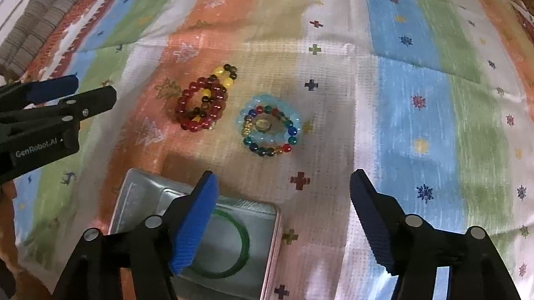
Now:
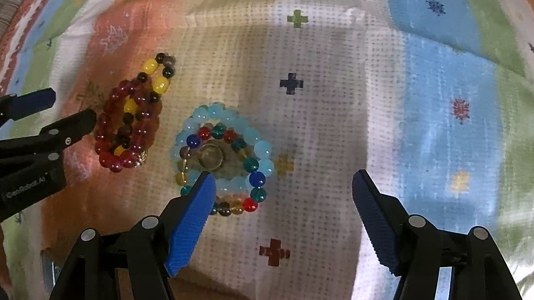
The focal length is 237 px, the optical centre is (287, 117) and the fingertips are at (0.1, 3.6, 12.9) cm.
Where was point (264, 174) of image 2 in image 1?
[295, 130]
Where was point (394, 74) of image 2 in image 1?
[372, 80]
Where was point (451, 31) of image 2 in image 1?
[416, 55]
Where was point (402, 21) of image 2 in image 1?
[380, 50]
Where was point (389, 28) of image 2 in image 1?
[369, 54]
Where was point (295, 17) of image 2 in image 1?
[314, 48]
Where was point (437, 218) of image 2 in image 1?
[407, 170]
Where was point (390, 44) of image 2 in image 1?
[370, 63]
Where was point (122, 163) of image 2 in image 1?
[200, 126]
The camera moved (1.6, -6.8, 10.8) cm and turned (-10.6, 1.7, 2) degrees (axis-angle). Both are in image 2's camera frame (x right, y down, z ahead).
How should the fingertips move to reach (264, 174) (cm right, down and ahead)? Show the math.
Same point in image 1: (295, 130)
Lens distortion: small
With the camera's turn undone = (295, 130) rotated by (10.6, -1.7, -2) degrees = (288, 86)
Parallax in y = 86 - 174 = -88 px
Pixels from centre = 86 - 117 = -31 px
Depth = (focal length * move down - pixels from centre * move ahead) / parallax = (237 * (-6.8) - (-31) * 10.8) / (-88) = (-1611.6 - (-334.8)) / (-88) = -1276.8 / (-88) = 14.5 cm
Right of the camera = (x - centre x) * depth / focal length = (264 - 287) * 14.5 / 237 = -1.4 cm
Down from the camera = (y - centre y) * depth / focal length = (174 - 117) * 14.5 / 237 = 3.5 cm
Offset = (right, down, depth) - fingertips = (-1.4, 3.5, 14.5) - (0.1, 3.6, 12.9) = (-1.5, -0.1, 1.6) cm
Is that point where the fingertips would close? no
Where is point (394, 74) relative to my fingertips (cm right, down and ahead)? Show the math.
Same point in image 1: (372, 80)
Lens distortion: small
With the camera's turn undone = (372, 80) rotated by (10.6, -1.7, -2) degrees = (366, 31)
Parallax in y = 31 - 74 = -43 px
Pixels from centre = 31 - 117 = -86 px
Depth = (focal length * move down - pixels from centre * move ahead) / parallax = (237 * (-6.8) - (-86) * 10.8) / (-43) = (-1611.6 - (-928.8)) / (-43) = -682.8 / (-43) = 15.9 cm
Right of the camera ≈ 7.8 cm
Down from the camera ≈ -3.2 cm
Offset = (right, down, depth) - fingertips = (7.8, -3.2, 15.9) - (0.1, 3.6, 12.9) = (7.7, -6.8, 3.0) cm
Is that point where the fingertips would close? no
